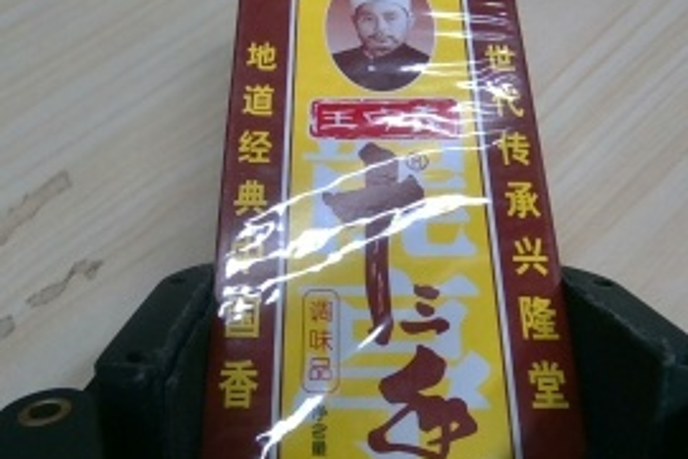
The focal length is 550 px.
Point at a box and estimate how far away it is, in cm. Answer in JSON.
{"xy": [392, 414], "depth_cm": 7.4}
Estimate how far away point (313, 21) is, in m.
0.101
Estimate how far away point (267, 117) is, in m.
0.093
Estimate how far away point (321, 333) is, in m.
0.079
